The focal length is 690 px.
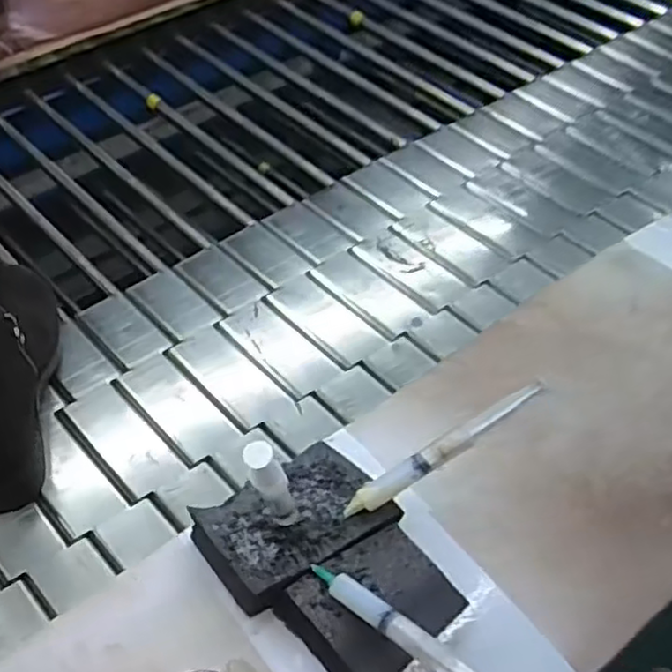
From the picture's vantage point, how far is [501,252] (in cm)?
89.3

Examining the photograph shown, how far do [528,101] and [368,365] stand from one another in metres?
0.59

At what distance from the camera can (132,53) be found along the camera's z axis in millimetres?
1082

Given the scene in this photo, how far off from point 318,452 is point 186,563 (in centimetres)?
12.7

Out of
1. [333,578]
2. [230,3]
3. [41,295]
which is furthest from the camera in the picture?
[230,3]

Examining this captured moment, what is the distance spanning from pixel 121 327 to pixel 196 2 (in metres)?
0.66

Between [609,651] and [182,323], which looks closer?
[609,651]

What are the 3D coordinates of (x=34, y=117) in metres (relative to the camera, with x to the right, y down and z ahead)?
(-0.404, -0.283, 0.940)

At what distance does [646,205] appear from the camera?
95.5 cm

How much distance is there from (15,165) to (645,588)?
32.02 inches

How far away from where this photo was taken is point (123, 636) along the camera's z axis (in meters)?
0.41

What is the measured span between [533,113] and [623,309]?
465 mm

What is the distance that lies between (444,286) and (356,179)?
0.20 meters

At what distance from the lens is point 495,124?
1098 mm

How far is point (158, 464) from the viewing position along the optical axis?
581 mm

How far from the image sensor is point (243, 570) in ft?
1.43

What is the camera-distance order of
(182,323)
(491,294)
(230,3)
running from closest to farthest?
(182,323), (491,294), (230,3)

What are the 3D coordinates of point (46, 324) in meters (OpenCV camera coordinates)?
(-0.271, -0.014, 0.623)

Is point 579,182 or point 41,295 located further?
point 579,182

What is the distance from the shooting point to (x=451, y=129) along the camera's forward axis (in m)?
1.06

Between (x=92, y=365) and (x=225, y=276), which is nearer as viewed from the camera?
(x=92, y=365)

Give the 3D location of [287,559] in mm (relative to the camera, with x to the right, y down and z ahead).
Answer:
(-32, 150, 448)

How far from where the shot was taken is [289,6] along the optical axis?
4.104 ft
